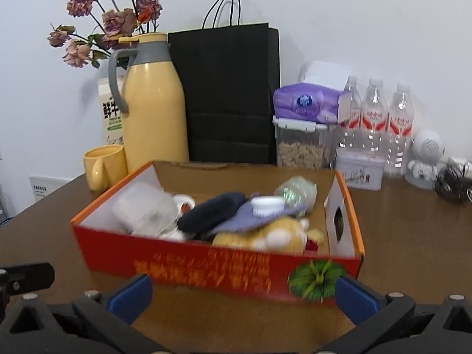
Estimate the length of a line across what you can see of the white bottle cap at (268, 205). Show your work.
Real size: about 3.6 cm
Opposite edges: (252, 207), (284, 205)
Apparent size = sqrt((284 - 252)^2 + (207 - 205)^2) = 32 px
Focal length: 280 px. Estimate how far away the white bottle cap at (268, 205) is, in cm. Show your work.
Depth = focal length * real size / apparent size = 280 * 3.6 / 32 = 31.5 cm
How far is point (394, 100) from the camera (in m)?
0.544
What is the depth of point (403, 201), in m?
0.501
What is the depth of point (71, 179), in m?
1.018
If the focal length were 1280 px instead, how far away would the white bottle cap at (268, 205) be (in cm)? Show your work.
Depth = focal length * real size / apparent size = 1280 * 3.6 / 32 = 144.0 cm
